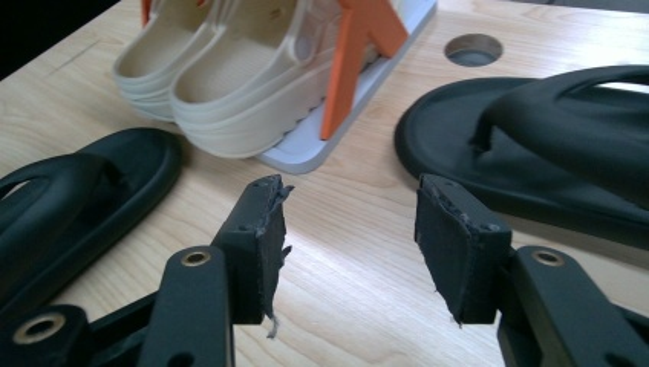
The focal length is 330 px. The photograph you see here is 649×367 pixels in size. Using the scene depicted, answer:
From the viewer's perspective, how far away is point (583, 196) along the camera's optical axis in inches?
7.23

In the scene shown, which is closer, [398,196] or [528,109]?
[528,109]

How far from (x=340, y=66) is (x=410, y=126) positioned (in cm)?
6.4

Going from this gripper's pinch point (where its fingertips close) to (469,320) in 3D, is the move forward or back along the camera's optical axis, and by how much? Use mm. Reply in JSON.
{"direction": "back", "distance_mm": 35}

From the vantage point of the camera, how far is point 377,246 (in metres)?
0.212

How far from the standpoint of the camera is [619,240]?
17.9 cm

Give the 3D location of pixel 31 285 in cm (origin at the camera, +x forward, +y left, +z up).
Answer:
(21.7, 19.2, -6.7)

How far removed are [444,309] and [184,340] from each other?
0.166 metres

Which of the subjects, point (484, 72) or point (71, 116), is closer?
point (484, 72)

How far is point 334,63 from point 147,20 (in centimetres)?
22.8

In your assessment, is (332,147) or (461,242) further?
(332,147)

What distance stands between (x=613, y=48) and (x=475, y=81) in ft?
0.427

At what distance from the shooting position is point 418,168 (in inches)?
8.61

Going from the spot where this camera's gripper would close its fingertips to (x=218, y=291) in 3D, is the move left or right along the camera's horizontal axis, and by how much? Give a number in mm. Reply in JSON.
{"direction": "left", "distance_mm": 28}

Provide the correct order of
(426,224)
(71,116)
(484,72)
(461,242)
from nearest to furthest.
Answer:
(461,242)
(426,224)
(484,72)
(71,116)

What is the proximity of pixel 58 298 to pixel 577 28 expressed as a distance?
1.548 feet

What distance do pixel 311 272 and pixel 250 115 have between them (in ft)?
0.377

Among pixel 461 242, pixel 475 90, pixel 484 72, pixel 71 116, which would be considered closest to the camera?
pixel 461 242

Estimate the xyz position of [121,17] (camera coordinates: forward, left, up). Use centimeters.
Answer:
(49.8, 30.5, 25.0)

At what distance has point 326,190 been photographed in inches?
9.61

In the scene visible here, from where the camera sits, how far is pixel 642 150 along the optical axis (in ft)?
0.487

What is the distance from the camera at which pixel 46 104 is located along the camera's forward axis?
39.3cm

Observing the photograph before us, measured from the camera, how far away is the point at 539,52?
0.284 m

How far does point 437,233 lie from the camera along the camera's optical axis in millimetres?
89

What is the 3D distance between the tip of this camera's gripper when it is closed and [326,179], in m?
0.138

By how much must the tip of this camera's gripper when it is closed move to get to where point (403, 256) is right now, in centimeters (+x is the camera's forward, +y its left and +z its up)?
(9.3, -4.0, -3.8)

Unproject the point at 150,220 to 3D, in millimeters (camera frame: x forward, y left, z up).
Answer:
(260, 136, -30)
